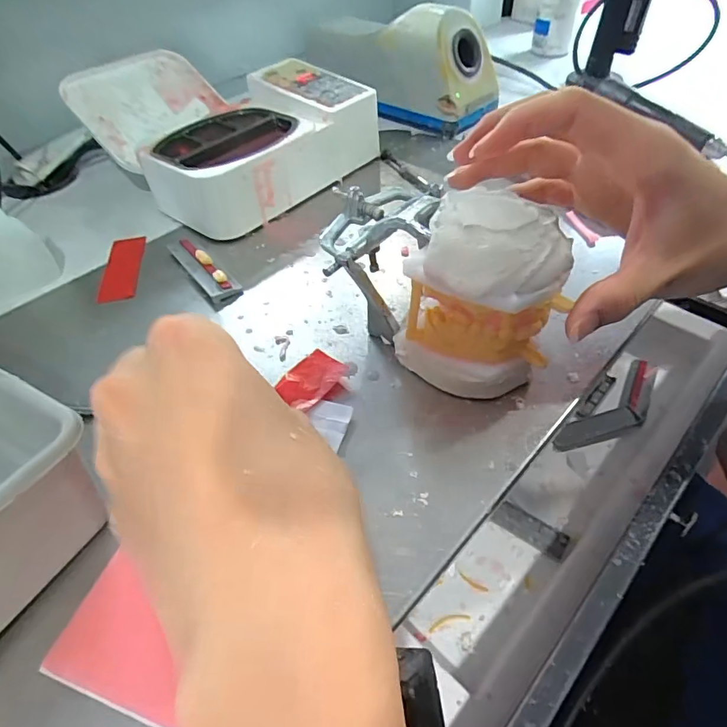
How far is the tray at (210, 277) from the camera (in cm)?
33.8
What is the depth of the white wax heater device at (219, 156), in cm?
43.2
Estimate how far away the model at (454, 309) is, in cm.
24.9
